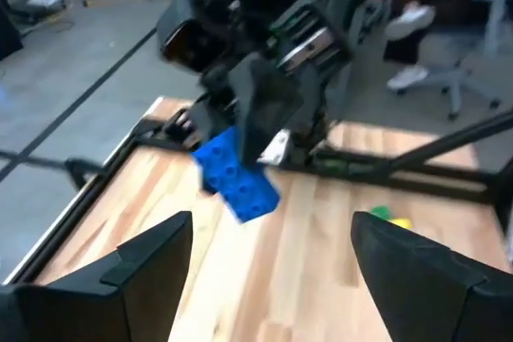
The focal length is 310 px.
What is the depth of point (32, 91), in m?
2.419
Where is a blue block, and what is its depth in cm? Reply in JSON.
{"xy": [241, 184], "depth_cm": 21.2}
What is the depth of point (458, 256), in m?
0.072
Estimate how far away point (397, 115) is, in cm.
206.7
